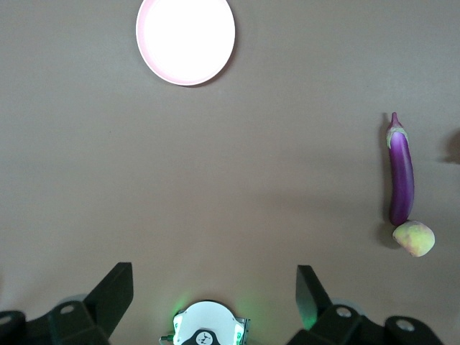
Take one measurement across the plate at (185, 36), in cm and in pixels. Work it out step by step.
Actual span ~ 19.3 cm
Opposite edges: (137, 42), (233, 42)
Span in pixels = 233 - 137 = 96 px
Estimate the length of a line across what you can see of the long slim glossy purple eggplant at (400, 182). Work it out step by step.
Actual span ~ 22.1 cm
Opposite edges: (399, 122), (402, 222)
Span in pixels = sqrt((402 - 399)**2 + (222 - 122)**2) = 100 px
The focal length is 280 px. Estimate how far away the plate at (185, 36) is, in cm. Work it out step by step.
Distance from the camera = focal length * actual span / span in pixels = 280 * 19.3 / 96 = 56.3 cm
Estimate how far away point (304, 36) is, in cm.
55.7
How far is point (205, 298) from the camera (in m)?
0.719
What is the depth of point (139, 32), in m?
0.550
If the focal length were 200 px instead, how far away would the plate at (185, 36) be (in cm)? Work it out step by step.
Distance from the camera = focal length * actual span / span in pixels = 200 * 19.3 / 96 = 40.2 cm
